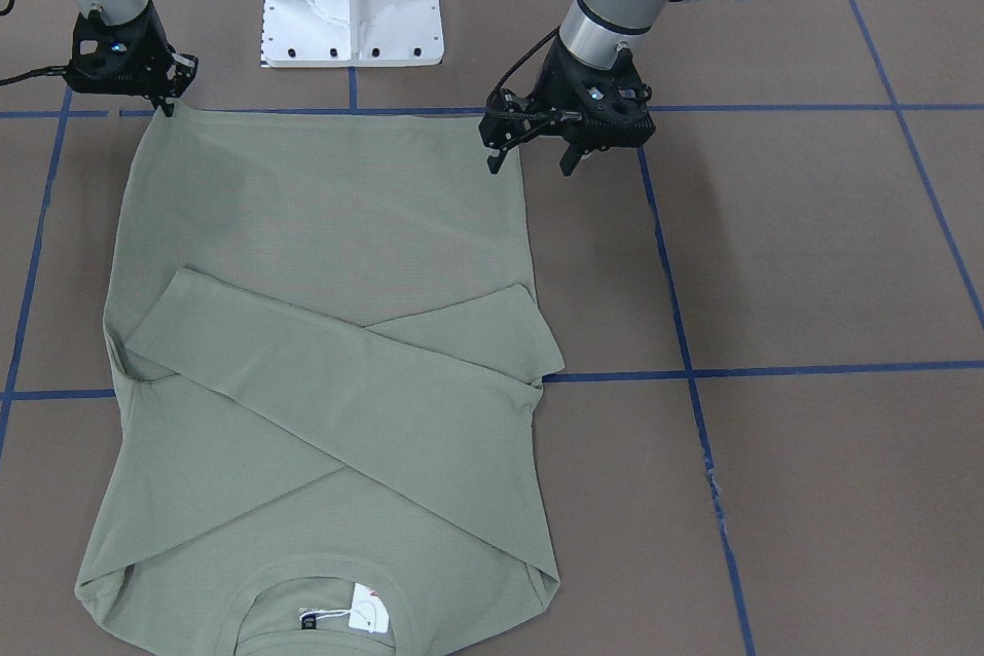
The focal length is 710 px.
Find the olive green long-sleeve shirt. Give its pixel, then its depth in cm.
(330, 363), 83.9 cm
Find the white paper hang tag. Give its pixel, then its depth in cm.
(368, 613), 72.7 cm
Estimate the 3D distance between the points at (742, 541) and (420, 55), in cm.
75.4
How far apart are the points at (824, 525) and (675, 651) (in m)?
0.227
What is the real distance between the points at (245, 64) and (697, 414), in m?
0.769
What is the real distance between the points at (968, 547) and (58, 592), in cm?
98.2
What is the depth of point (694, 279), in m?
0.919
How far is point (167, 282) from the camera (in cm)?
87.5
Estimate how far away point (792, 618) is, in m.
0.751
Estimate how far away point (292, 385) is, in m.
0.825
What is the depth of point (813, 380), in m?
0.863
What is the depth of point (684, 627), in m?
0.734
